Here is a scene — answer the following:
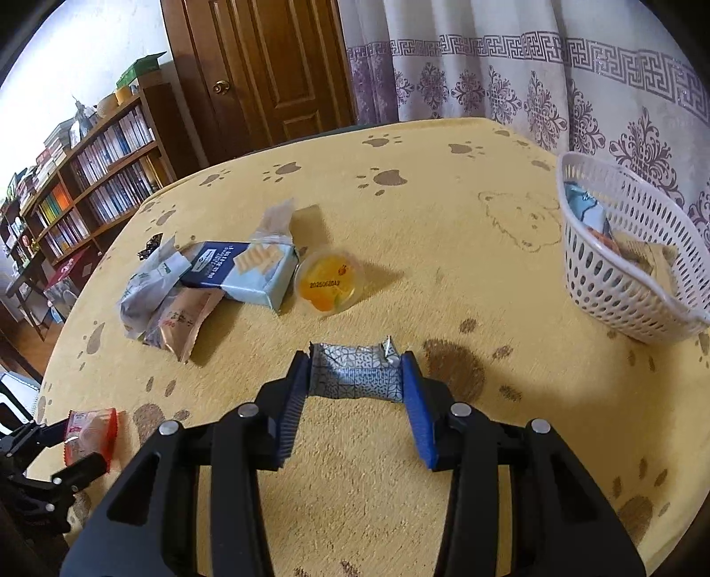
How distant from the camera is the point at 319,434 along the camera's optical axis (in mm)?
130

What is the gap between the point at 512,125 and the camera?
0.394 m

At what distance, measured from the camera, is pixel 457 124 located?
1.360ft

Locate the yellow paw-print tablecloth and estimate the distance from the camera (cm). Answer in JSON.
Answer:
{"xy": [443, 213], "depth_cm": 23.7}

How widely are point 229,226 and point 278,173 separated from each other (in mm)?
129

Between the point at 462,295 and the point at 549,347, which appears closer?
the point at 549,347

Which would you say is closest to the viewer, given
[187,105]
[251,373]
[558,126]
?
[251,373]

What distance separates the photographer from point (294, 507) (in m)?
0.104

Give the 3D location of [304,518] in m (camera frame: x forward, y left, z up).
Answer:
(0.099, 0.024, -0.113)

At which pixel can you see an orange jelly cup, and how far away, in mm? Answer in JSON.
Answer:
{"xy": [328, 282], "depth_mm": 171}

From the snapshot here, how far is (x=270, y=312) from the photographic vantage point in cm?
19.2

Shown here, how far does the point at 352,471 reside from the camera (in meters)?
0.115

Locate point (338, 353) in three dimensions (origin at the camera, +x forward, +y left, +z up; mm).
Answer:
(123, 6, -29)

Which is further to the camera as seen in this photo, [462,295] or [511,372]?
[462,295]

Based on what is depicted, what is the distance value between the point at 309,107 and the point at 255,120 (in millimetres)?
259

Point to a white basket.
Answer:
[621, 284]

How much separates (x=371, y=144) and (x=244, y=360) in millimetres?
366

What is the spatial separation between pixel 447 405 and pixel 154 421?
0.193m

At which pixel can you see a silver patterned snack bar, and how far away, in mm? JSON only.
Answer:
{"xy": [355, 370], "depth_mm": 118}

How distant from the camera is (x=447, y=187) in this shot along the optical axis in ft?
0.876

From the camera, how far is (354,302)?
185mm
